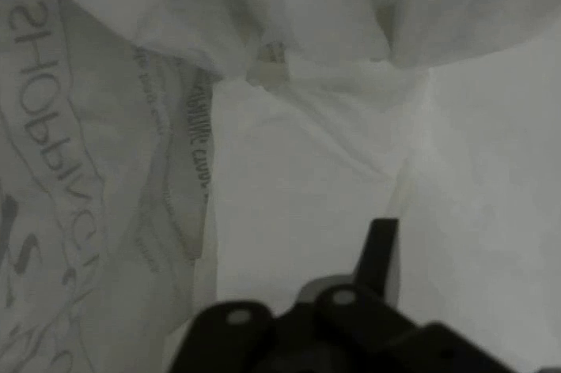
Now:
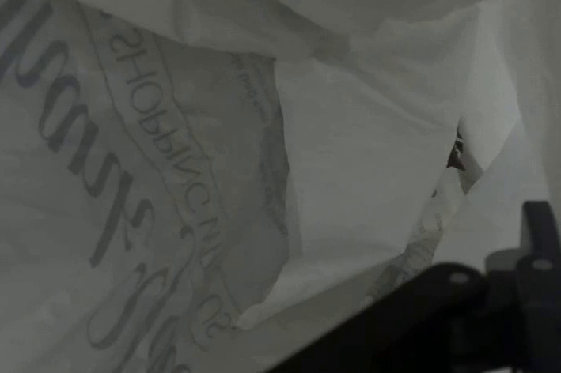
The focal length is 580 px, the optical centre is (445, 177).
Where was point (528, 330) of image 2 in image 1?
on the gripper
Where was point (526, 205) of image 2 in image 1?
on the gripper
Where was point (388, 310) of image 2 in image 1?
on the gripper
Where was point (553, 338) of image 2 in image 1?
on the gripper
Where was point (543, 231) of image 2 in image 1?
on the gripper
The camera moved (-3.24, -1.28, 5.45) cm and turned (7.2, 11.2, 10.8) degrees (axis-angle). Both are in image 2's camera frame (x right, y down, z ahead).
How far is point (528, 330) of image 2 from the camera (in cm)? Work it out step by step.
In image 1: it moves with the camera, so can't triangulate
Depth by eye ≈ 9.7 cm
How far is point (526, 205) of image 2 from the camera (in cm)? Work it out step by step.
In image 1: it moves with the camera, so can't triangulate
Depth by eye ≈ 16.2 cm
